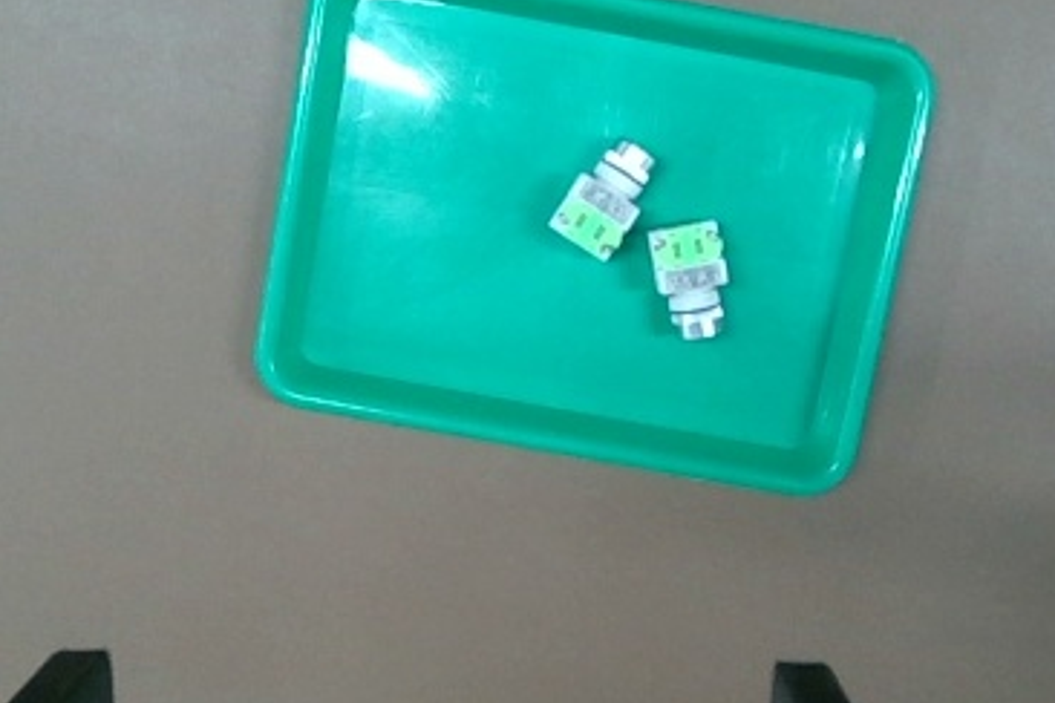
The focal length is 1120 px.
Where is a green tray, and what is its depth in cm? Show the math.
Pixel: (462, 84)
Endpoints: (287, 166), (891, 277)
Size in pixels = √((891 − 287)² + (277 − 166)²) = 614 px
True size ≈ 33.5 cm
Depth = focal length × true size / size in pixels = 1120 × 33.5 / 614 = 61.1 cm
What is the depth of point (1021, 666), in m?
0.663
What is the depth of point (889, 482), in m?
0.649
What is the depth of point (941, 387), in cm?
64.1
